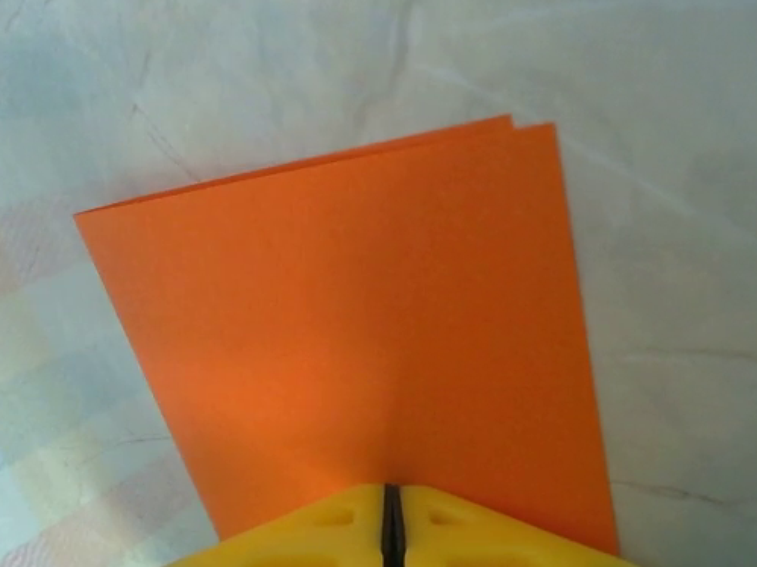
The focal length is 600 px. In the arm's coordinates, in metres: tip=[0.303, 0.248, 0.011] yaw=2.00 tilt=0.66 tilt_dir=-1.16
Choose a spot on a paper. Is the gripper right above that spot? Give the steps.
Paper: at (366, 317)
Where the gripper would land: (399, 508)
Gap right in the picture ≈ -0.004 m
Gap up in the picture ≈ 0.035 m
Picture right, in the arm's axes = (cos(yaw), sin(yaw)) = (cos(2.00), sin(2.00)) = (-0.416, 0.909)
Picture up, in the arm's axes = (-sin(yaw), cos(yaw)) = (-0.909, -0.416)
Move = gap right × picture right + gap up × picture up = -0.004 × (-0.416, 0.909) + 0.035 × (-0.909, -0.416) = (-0.030, -0.018) m
Goal = tip + move = (0.303, 0.248) + (-0.030, -0.018) = (0.273, 0.230) m
Distance to move = √((-0.030)² + (-0.018)²) = 0.035 m
Lined up (within 0.02 m)? 0.035 ≥ 0.02, so no
